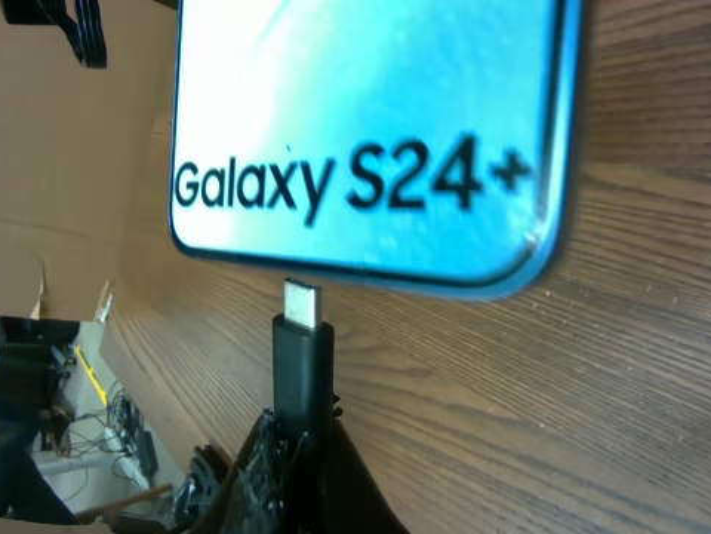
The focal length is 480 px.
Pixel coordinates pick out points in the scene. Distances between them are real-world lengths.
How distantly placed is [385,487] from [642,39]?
0.344m

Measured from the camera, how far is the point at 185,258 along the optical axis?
2.108 ft

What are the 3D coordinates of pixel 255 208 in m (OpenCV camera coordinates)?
(-0.017, -0.010, 0.079)

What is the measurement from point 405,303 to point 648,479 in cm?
18.5

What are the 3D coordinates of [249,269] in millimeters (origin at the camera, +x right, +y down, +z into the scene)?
(-120, 2, 536)

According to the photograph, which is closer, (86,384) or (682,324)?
(682,324)

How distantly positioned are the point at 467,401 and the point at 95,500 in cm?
294.9

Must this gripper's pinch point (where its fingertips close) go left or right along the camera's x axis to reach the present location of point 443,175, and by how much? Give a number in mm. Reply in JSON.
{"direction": "right", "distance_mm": 19}

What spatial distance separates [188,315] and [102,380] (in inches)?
99.67

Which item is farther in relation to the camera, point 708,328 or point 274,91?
point 708,328

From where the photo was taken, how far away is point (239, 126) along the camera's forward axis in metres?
0.081

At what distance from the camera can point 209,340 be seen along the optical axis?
572 millimetres

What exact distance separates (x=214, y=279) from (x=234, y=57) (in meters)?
0.530

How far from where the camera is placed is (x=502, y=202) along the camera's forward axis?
5.5 centimetres

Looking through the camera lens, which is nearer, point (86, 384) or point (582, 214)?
point (582, 214)

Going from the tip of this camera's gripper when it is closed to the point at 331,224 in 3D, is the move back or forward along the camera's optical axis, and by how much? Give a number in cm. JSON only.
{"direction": "back", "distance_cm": 2.5}

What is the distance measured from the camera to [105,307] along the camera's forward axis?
0.820 m

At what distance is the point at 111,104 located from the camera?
0.735 meters

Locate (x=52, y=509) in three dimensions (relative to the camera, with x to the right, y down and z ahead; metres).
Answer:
(-1.082, 0.867, 1.615)

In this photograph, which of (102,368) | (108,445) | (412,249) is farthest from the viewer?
(102,368)

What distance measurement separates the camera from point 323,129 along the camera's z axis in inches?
2.77

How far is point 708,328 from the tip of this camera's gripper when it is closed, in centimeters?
24.6

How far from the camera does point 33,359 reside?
3185 mm

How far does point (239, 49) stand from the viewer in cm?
8.2

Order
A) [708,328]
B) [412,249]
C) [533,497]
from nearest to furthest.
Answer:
[412,249], [708,328], [533,497]

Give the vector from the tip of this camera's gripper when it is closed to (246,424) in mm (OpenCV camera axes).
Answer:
(-107, 132, 406)

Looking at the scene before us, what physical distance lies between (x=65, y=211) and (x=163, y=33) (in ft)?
1.091
